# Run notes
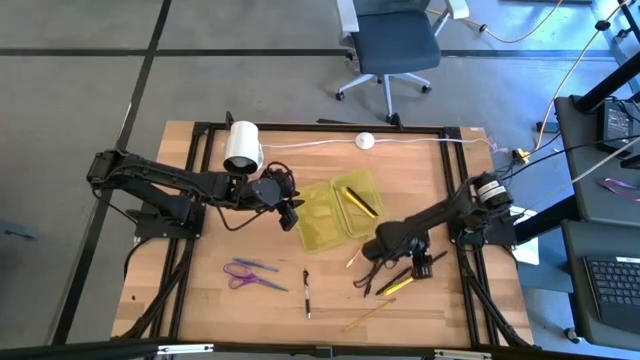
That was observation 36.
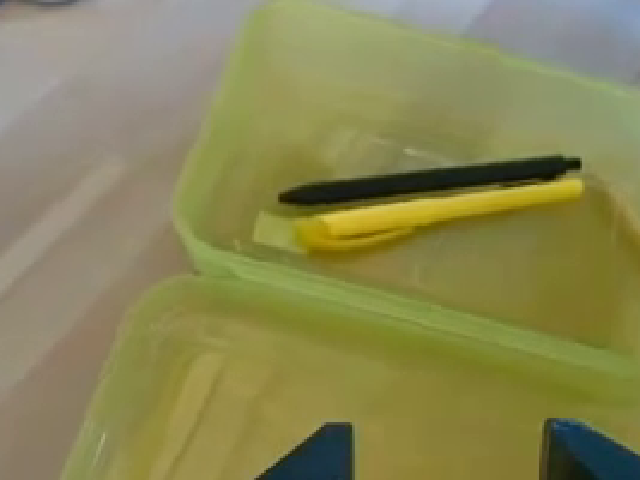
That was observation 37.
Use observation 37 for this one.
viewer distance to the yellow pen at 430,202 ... 13.8 inches
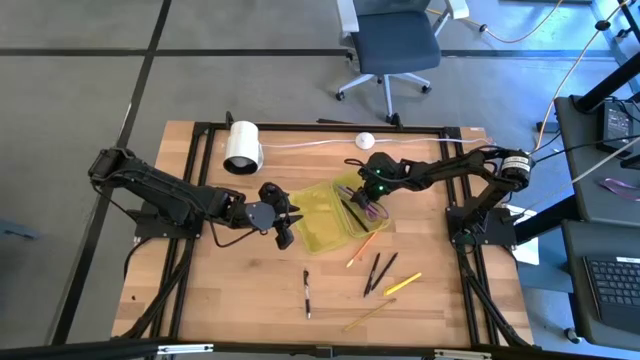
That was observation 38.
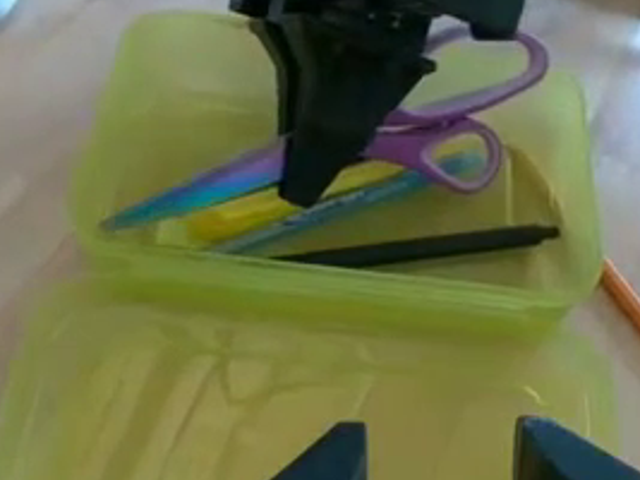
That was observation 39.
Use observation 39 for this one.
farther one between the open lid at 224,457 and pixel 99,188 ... pixel 99,188
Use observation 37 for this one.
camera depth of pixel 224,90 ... 14.5 inches
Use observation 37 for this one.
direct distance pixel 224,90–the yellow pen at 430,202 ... 4.3 inches
